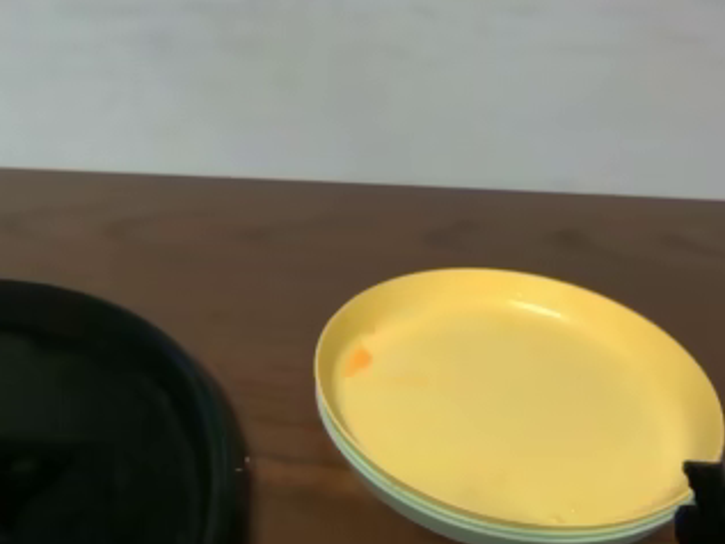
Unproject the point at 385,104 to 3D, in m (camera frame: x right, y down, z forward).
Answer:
(0.017, -0.133, 0.594)

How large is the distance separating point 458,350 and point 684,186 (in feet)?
1.05

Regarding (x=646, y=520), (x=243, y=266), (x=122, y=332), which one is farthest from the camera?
(x=243, y=266)

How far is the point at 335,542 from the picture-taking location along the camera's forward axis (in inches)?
11.98

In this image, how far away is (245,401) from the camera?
380mm

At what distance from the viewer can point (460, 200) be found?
60.8 cm

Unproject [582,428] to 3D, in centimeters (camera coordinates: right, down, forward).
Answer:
(10.3, 7.5, 36.2)

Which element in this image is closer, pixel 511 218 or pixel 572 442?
pixel 572 442

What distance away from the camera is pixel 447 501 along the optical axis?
0.30 meters

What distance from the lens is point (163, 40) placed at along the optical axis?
0.57 m

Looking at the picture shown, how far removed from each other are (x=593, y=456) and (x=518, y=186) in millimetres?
322

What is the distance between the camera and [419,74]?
0.58 m

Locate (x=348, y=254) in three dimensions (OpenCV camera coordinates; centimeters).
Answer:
(-1.1, -1.2, 52.2)

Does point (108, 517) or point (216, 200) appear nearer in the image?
point (108, 517)

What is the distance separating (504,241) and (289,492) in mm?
286

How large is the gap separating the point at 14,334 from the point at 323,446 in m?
0.19

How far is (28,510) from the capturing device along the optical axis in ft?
1.00

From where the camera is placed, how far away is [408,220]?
0.57 metres

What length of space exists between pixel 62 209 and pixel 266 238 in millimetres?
172

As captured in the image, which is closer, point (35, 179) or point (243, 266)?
point (243, 266)

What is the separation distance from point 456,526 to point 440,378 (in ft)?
0.34

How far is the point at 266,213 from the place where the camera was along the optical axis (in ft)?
1.88

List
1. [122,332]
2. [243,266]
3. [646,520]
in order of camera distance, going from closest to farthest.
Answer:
[646,520] → [122,332] → [243,266]
